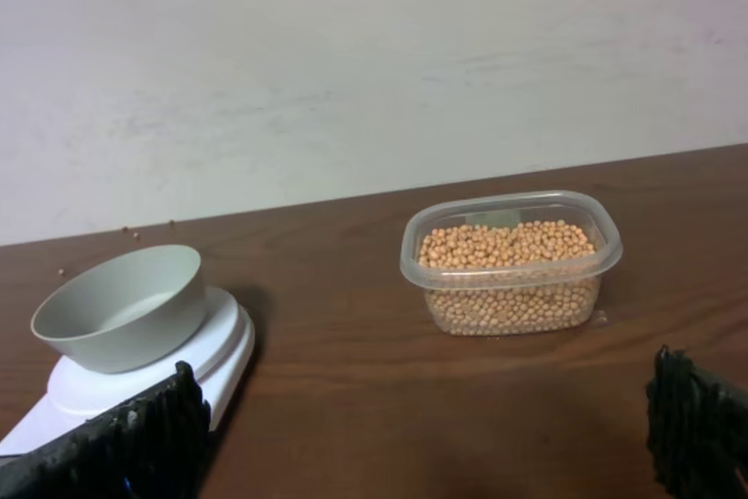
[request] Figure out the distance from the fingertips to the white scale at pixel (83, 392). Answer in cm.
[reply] 33.7cm.
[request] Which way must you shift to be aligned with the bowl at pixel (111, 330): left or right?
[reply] Left.
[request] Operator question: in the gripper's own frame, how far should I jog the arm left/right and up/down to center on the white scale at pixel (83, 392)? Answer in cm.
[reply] Left: 24.2cm, then down: 15.8cm.
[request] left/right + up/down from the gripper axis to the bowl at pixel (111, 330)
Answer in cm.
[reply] Left: 20.0cm, then down: 9.8cm.
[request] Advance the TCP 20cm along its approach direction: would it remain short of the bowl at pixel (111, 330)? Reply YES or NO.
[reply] NO.
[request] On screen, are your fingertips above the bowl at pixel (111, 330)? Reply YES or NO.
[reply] NO.
